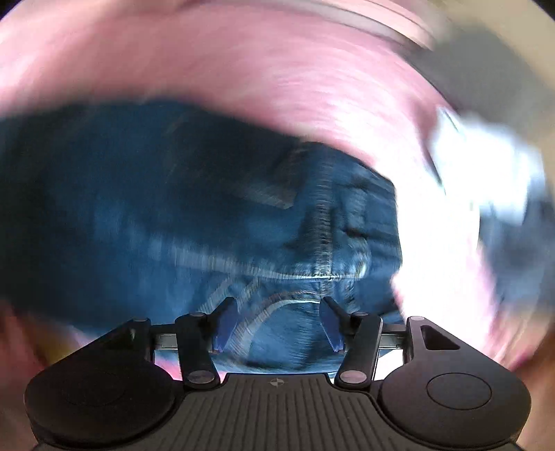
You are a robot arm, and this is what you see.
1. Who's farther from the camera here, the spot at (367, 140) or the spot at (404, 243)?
spot at (367, 140)
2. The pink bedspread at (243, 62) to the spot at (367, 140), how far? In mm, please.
244
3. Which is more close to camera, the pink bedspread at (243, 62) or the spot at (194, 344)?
spot at (194, 344)
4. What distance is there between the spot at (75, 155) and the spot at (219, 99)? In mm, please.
201
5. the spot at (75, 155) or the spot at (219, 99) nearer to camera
spot at (75, 155)
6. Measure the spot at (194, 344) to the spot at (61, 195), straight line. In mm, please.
236
